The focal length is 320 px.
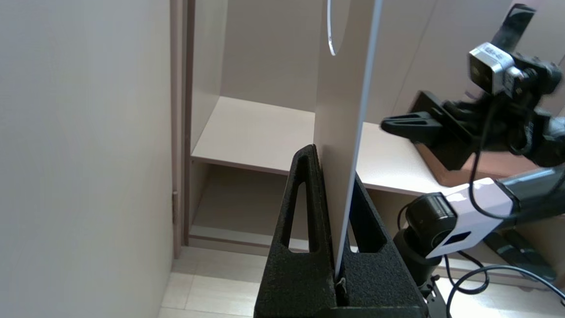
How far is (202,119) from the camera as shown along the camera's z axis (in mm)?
1045

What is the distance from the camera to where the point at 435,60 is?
1.212 metres

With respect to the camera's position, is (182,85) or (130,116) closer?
(130,116)

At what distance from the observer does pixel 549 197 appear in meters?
0.447

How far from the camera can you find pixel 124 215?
586 millimetres

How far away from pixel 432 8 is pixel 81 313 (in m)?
1.304

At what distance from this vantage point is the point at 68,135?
389mm

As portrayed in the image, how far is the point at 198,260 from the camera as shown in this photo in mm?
1099

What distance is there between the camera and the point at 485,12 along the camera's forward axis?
1.121m

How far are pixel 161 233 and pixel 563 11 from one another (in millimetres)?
1635

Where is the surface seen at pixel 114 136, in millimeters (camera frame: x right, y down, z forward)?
(-266, -36, 512)

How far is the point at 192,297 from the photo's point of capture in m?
0.986

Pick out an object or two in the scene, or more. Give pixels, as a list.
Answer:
- sign (344, 102)

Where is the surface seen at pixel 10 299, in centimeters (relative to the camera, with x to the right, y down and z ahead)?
(-27.4, 14.2, 32.2)

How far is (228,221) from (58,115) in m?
0.881

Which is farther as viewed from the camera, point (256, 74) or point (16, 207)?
point (256, 74)

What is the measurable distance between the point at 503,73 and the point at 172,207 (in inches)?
34.41

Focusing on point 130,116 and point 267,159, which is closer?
point 130,116
